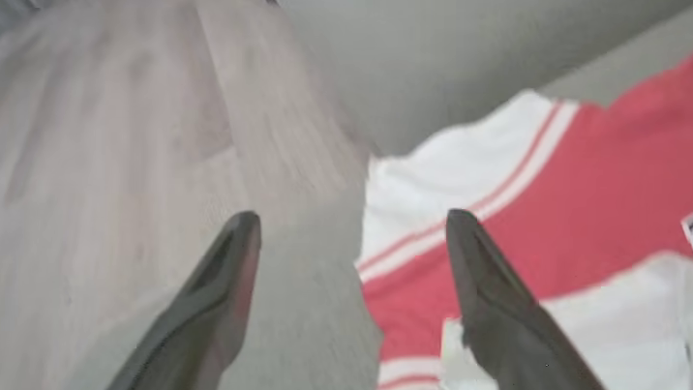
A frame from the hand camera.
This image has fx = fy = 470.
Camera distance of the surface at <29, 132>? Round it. 168 centimeters, roughly.
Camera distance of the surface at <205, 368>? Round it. 7 centimeters, roughly.
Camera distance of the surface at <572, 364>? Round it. 7 centimeters, roughly.
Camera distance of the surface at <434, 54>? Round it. 46 centimeters, roughly.
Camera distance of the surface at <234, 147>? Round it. 111 centimeters, roughly.
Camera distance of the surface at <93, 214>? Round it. 115 centimeters, roughly.
